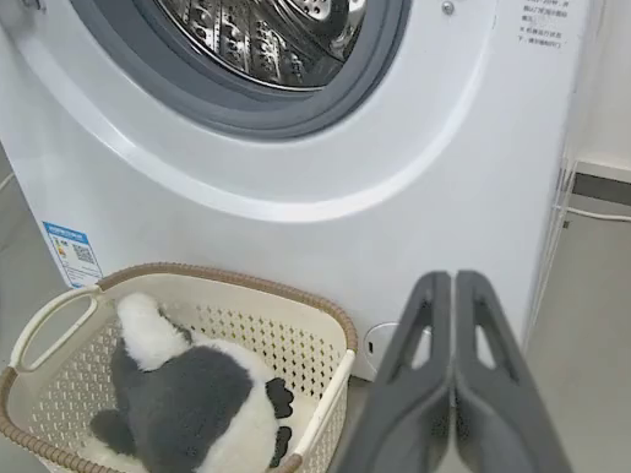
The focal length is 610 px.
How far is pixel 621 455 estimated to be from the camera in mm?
615

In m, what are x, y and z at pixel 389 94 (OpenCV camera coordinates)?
(0.060, -0.115, 0.488)

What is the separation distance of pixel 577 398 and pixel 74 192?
0.630 meters

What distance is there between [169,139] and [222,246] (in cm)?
12.1

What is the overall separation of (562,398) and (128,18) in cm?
61.7

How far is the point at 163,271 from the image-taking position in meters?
0.696

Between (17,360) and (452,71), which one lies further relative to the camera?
(17,360)

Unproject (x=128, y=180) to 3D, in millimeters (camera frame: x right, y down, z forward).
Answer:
(-190, -58, 678)

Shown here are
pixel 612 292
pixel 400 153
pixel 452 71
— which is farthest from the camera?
pixel 612 292

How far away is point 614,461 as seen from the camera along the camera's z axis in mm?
610

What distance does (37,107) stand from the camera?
676 mm

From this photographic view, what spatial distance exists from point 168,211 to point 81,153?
107 millimetres

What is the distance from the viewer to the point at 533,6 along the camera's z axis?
37.5 centimetres

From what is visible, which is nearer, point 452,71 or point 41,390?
point 452,71

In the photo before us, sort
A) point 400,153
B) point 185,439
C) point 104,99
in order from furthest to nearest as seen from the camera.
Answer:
point 104,99, point 185,439, point 400,153

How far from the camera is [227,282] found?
67.7 cm

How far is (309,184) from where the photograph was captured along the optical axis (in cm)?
58.0

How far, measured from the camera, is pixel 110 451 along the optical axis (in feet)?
2.215

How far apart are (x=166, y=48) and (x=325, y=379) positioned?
374 millimetres

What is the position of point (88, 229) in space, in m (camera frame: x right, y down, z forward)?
(-0.259, -0.008, 0.768)

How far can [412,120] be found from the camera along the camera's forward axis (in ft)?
1.597

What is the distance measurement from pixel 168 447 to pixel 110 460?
12.4 cm
